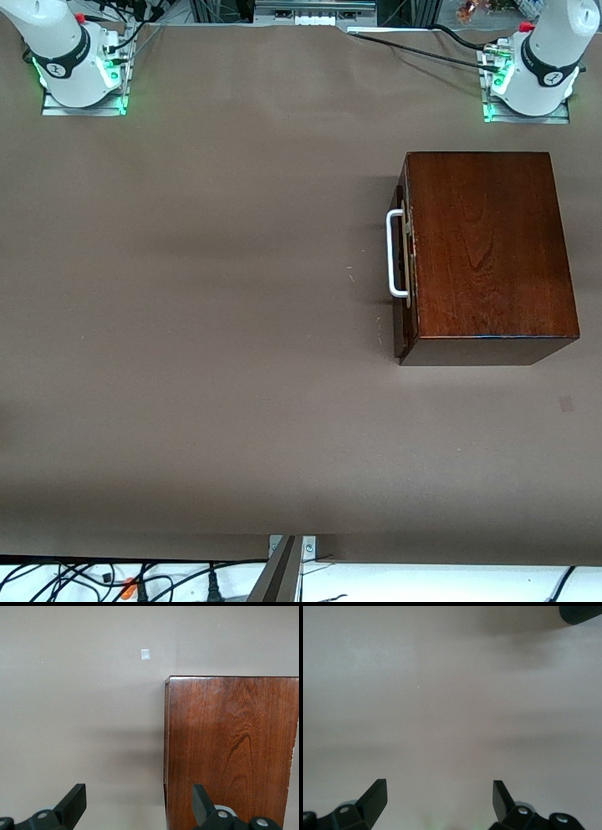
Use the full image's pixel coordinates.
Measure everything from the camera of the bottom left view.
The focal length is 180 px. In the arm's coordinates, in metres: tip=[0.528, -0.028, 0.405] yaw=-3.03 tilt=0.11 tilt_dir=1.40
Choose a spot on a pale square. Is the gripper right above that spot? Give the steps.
Pale square: pixel (145, 655)
Going straight down, the gripper lands at: (151, 714)
Error right in the image: about -0.015 m
Error up in the image: about 0.179 m
Image right, in the arm's axes = (cos(yaw), sin(yaw)) = (cos(-3.03), sin(-3.03)) = (-0.994, -0.111)
Image up, in the arm's axes = (-sin(yaw), cos(yaw)) = (0.111, -0.994)
Move = error right * image right + error up * image up = -0.015 * (-0.994, -0.111) + 0.179 * (0.111, -0.994) = (0.035, -0.176) m
Target = tip + move = (0.528, -0.028) + (0.035, -0.176) = (0.563, -0.204) m
Distance to move = sqrt(0.035^2 + (-0.176)^2) = 0.179 m
Lined up (within 0.02 m)? 0.179 >= 0.02, so no
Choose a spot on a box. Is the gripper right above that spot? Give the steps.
Box: pixel (231, 751)
Going straight down, the gripper lands at: (151, 714)
Error right in the image: about 0.168 m
Error up in the image: about -0.044 m
Image right, in the arm's axes = (cos(yaw), sin(yaw)) = (cos(-3.03), sin(-3.03)) = (-0.994, -0.111)
Image up, in the arm's axes = (-sin(yaw), cos(yaw)) = (0.111, -0.994)
Move = error right * image right + error up * image up = 0.168 * (-0.994, -0.111) + (-0.044) * (0.111, -0.994) = (-0.172, 0.025) m
Target = tip + move = (0.528, -0.028) + (-0.172, 0.025) = (0.356, -0.003) m
Distance to move = sqrt((-0.172)^2 + 0.025^2) = 0.174 m
Lined up (within 0.02 m)? 0.174 >= 0.02, so no
